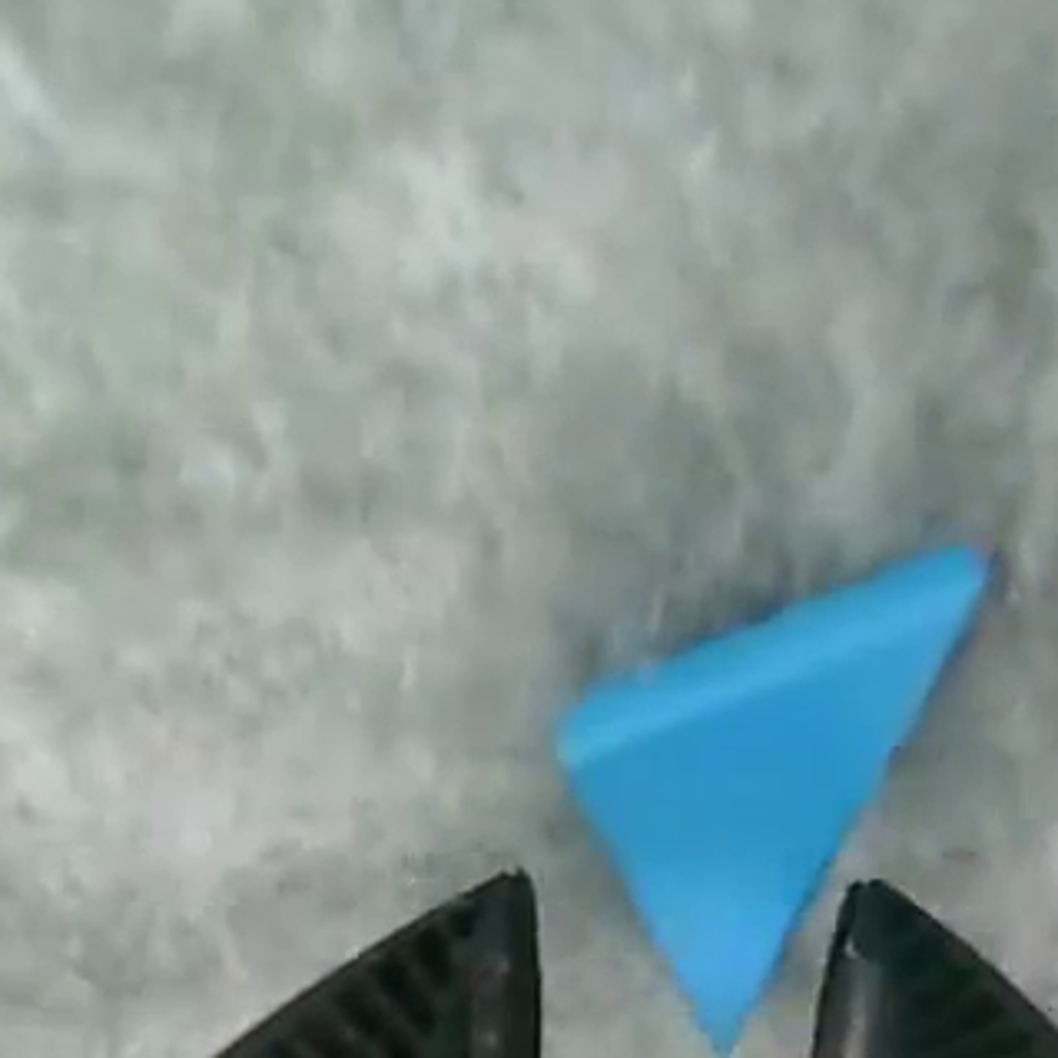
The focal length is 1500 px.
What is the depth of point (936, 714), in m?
0.12
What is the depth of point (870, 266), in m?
0.11
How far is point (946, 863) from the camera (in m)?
0.13
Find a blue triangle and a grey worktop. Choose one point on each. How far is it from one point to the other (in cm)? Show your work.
Blue triangle: at (764, 767), depth: about 11.8 cm
Grey worktop: at (64, 296), depth: about 11.2 cm
Offset in the image plane: about 6.3 cm
Depth offset = 11.8 - 11.2 = 0.6 cm
Distance = sqrt(offset in the image plane^2 + depth offset^2) = sqrt(6.3^2 + 0.6^2) = 6.3 cm
